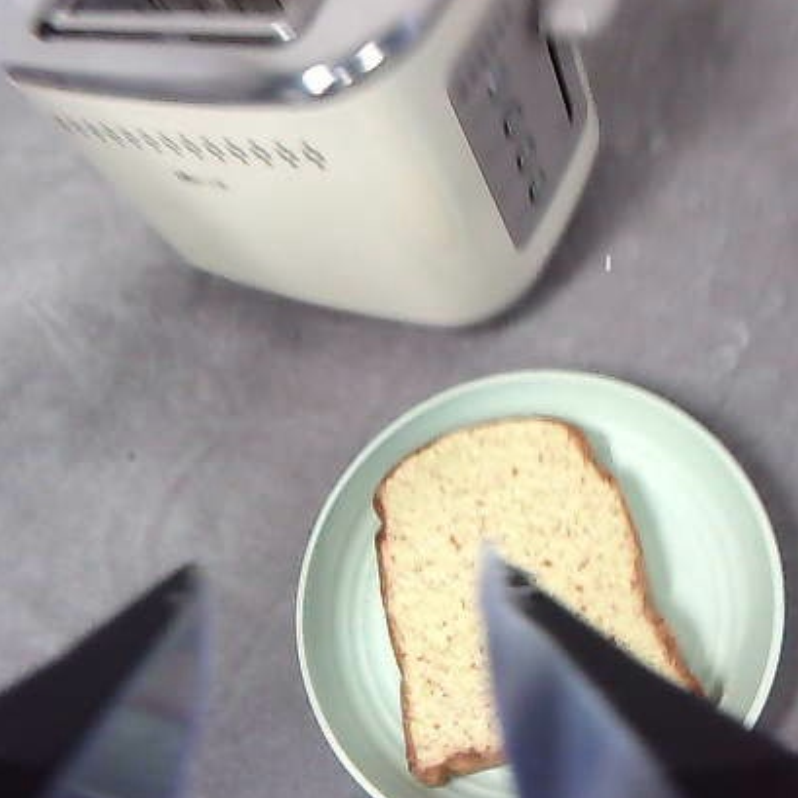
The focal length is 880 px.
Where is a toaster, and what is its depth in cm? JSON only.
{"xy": [354, 127], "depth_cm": 33.0}
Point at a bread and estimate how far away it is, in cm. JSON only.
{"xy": [518, 484], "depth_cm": 39.1}
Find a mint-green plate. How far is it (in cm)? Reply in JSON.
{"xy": [709, 543], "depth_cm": 36.2}
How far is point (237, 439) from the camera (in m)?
0.492
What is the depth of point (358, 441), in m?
0.459
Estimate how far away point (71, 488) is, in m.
0.527
